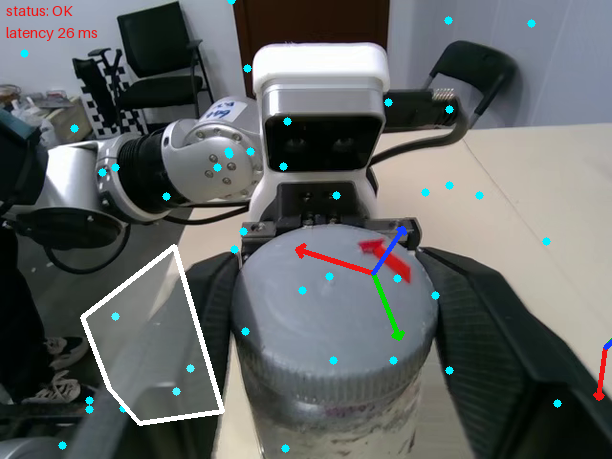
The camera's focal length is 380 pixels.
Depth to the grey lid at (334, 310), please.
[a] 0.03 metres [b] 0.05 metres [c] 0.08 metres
c

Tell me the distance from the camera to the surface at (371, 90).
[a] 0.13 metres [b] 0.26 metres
a

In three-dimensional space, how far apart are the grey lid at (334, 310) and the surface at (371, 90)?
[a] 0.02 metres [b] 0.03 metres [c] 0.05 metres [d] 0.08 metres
d

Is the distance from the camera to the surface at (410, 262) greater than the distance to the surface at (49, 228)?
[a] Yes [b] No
b

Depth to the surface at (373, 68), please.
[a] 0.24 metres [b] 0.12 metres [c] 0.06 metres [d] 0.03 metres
b

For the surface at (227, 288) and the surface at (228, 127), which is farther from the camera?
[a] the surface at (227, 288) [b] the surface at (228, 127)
b

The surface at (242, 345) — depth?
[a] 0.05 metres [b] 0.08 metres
b

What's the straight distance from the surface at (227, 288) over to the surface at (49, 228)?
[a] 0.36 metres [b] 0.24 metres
b

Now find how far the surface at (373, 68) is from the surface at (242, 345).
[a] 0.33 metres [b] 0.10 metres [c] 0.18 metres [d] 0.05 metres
b

